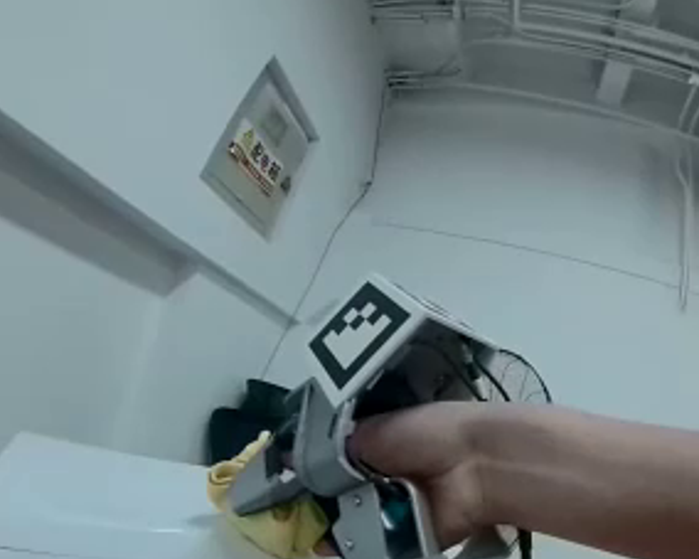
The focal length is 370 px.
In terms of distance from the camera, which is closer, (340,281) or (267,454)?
(267,454)

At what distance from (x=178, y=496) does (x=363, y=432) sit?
24.3 cm

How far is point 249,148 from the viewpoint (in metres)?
1.489

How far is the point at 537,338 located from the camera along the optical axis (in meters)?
1.582

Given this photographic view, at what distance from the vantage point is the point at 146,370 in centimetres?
124.9

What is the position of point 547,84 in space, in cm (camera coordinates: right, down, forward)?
(112.4, -127.4, 212.3)

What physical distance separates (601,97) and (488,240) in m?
1.202

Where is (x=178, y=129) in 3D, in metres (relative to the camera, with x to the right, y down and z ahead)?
(-0.508, -0.461, 1.142)

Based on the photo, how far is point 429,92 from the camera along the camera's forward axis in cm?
237.6

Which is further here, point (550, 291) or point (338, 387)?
point (550, 291)

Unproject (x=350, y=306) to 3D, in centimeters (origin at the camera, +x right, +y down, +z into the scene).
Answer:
(0.1, 1.5, 21.9)

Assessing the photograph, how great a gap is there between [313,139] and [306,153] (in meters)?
0.081

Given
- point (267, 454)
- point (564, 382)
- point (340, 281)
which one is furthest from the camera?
point (340, 281)

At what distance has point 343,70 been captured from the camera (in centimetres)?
188.0

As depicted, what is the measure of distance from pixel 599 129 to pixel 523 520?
2535mm

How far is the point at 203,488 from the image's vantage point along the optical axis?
354 mm

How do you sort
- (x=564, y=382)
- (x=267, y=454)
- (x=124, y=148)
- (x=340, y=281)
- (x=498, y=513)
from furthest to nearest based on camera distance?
(x=340, y=281) → (x=564, y=382) → (x=124, y=148) → (x=267, y=454) → (x=498, y=513)

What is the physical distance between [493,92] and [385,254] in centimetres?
123.2

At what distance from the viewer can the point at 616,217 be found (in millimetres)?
1732

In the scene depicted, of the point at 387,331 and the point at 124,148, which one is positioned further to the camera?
the point at 124,148

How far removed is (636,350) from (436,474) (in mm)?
1800

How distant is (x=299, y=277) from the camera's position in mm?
1844

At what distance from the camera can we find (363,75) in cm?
204.6
